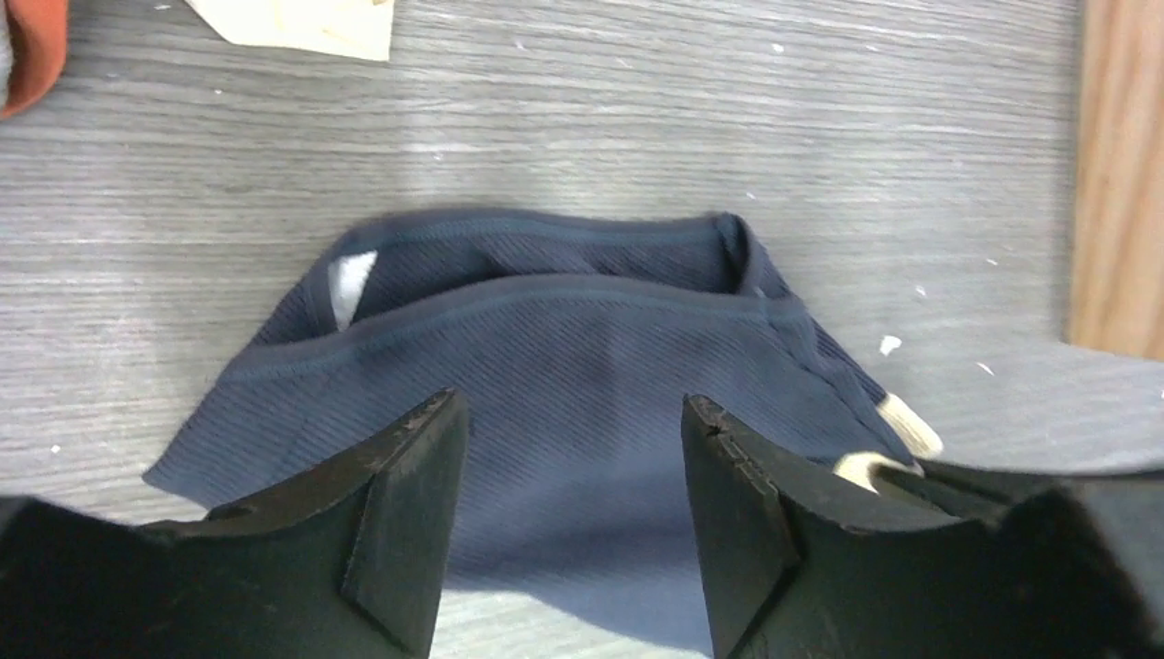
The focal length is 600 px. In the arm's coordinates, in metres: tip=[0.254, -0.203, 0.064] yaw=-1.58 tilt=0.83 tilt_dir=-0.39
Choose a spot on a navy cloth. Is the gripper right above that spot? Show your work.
Navy cloth: pixel (579, 319)
Where the gripper would land: (524, 375)
Gap right in the picture ≈ 0.017 m
Gap up in the picture ≈ 0.018 m
Picture right, in the arm's axes = (cos(yaw), sin(yaw)) = (cos(-1.58), sin(-1.58)) = (-0.009, -1.000)
Picture up, in the arm's axes = (-sin(yaw), cos(yaw)) = (1.000, -0.009)
Move = gap right * picture right + gap up * picture up = 0.017 * (-0.009, -1.000) + 0.018 * (1.000, -0.009) = (0.018, -0.017) m
New position = tip + move = (0.254, -0.203) + (0.018, -0.017) = (0.272, -0.220) m
Distance to move = sqrt(0.018^2 + (-0.017)^2) = 0.025 m
Lined up (within 0.02 m)? 0.025 >= 0.02, so no
